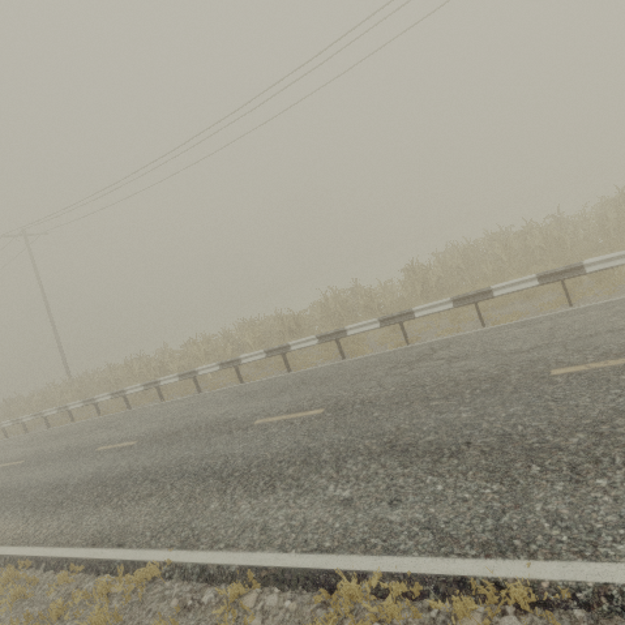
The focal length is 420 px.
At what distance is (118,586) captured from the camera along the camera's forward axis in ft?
18.7

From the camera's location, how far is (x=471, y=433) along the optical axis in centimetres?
583

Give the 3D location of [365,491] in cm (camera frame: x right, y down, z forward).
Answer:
(67, 225, 551)

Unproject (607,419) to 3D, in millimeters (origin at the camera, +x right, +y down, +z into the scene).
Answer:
(3414, 1226, 5085)

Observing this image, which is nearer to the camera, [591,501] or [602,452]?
[591,501]

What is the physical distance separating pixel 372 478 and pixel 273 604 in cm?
188

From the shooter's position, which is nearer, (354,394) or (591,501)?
(591,501)

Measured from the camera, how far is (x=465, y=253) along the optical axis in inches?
653

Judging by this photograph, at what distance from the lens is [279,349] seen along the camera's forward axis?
13462 millimetres

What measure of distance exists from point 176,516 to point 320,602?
329 centimetres

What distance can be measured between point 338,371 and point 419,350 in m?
2.16

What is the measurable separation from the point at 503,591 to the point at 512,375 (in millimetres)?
3994

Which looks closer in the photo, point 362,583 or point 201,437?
point 362,583

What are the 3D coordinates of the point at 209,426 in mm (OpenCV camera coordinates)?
(-2543, 2754, 10356)

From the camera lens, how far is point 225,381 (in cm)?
1588

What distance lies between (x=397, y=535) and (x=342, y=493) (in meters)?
1.14

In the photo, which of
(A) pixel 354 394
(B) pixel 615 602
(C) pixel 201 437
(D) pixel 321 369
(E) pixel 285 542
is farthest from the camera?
(D) pixel 321 369

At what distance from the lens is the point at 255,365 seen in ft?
53.0

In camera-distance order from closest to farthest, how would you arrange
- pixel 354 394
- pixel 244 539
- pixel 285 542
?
pixel 285 542, pixel 244 539, pixel 354 394

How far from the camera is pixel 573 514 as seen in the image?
159 inches

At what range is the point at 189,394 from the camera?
52.8 ft
